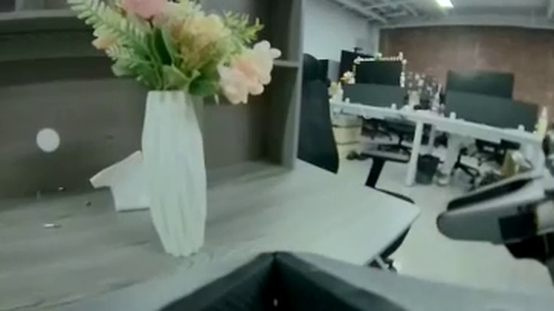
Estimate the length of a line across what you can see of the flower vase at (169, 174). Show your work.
Physical size ≈ 7.1 cm
Opposite edges: (144, 174), (206, 174)
Size in pixels = 206 - 144 = 62 px
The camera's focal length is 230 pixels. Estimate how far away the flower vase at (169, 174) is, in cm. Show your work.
Depth = focal length · physical size / size in pixels = 230 · 7.1 / 62 = 26.3 cm
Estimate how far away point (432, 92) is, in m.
2.036
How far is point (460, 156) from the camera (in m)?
2.270
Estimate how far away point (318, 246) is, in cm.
30.6
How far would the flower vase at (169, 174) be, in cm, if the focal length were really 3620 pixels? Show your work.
Depth = focal length · physical size / size in pixels = 3620 · 7.1 / 62 = 414.5 cm
